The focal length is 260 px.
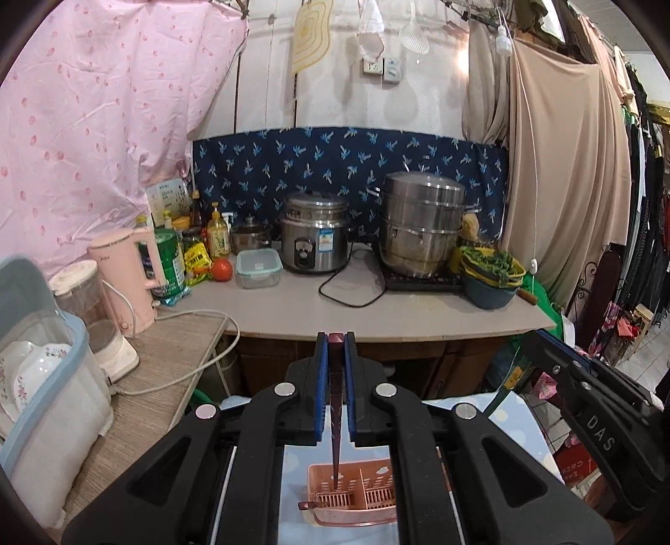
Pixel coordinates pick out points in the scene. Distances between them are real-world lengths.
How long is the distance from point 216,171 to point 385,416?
1201 mm

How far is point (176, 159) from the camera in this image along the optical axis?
33.41 inches

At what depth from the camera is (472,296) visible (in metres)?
0.765

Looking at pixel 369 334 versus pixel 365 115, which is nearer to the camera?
pixel 369 334

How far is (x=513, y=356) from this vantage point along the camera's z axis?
0.857 m

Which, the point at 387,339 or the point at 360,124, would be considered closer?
the point at 387,339

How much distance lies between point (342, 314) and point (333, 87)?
97.6 centimetres

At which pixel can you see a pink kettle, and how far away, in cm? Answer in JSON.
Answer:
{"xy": [126, 281], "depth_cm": 45.5}

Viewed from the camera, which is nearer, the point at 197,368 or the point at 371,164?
the point at 197,368

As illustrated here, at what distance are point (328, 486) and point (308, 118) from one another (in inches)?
48.64

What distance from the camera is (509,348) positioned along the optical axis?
0.876 m

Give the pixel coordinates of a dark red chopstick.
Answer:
(335,440)

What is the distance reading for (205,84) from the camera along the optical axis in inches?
30.43

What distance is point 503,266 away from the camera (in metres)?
0.657

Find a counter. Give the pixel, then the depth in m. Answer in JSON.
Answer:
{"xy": [377, 310], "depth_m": 0.729}

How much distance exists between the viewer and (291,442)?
62 mm

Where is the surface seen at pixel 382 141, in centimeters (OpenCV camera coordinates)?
(19.0, -53.8, 95.1)

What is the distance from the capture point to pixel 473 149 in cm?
94.5

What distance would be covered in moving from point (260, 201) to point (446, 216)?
784 millimetres

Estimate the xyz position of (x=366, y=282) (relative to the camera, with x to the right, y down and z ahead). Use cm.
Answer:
(10.4, 3.6, 87.5)

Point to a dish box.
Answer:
(38,369)

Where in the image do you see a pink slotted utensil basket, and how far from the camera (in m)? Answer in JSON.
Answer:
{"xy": [379, 478], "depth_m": 0.266}

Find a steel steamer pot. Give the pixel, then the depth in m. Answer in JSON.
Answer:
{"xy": [423, 222], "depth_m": 0.730}
